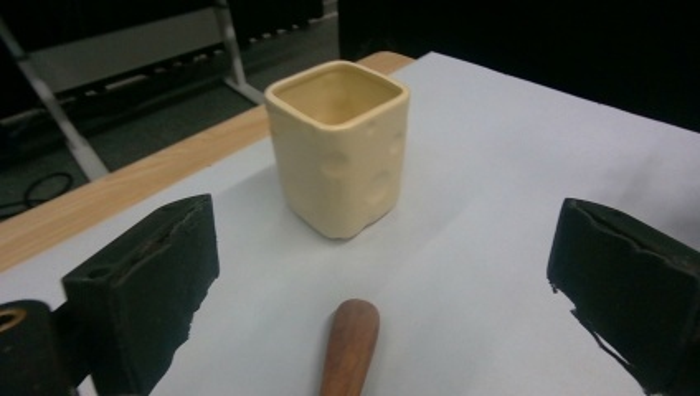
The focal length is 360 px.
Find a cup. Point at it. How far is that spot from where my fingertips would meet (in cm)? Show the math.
Where the fingertips would meet: pixel (380, 222), depth ~ 11.4 cm
Cup: pixel (339, 149), depth ~ 22.4 cm
Forward = object depth - fingertip depth = 22.4 - 11.4 = 11.0 cm
Right of the fingertips ~ -1.6 cm
Down from the fingertips ~ -3.8 cm
Distance = sqrt(forward**2 + right**2 + down**2) = sqrt(11.0**2 + (-1.6)**2 + (-3.8)**2) = 11.7 cm
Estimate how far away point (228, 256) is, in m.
0.285
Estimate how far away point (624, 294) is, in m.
0.071
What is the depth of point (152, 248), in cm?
6.8
